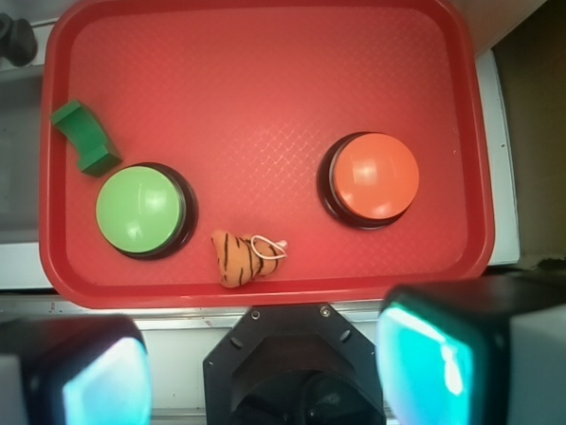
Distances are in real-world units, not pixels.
The distance of the point at column 66, row 142 from the point at column 325, row 205 is about 0.249m.
The range from the camera to the point at column 460, row 49 is 0.305m.
The point at column 66, row 142 lies at roughly 0.277m from the camera.
